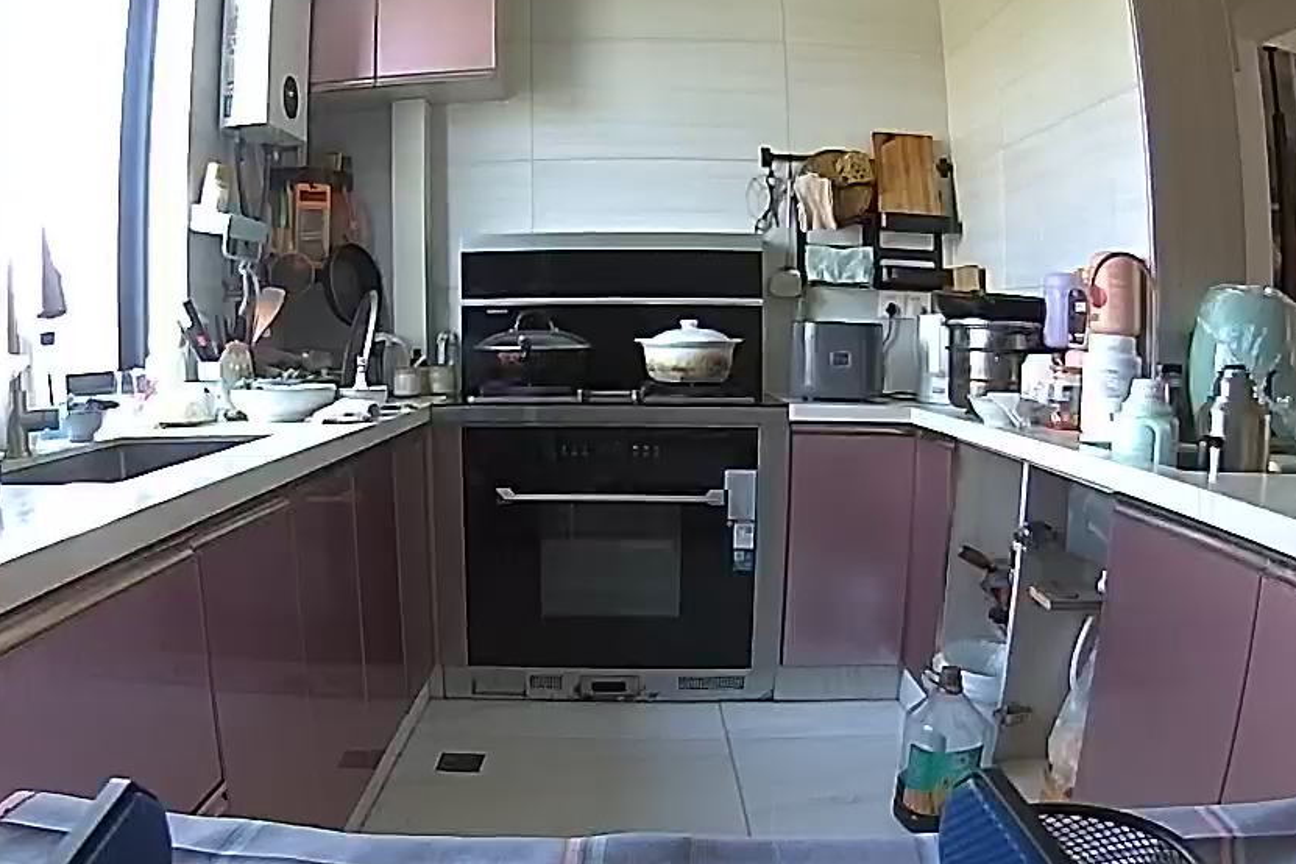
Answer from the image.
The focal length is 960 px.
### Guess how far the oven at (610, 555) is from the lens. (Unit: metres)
2.50 m

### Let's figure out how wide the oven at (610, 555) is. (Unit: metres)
0.89 m

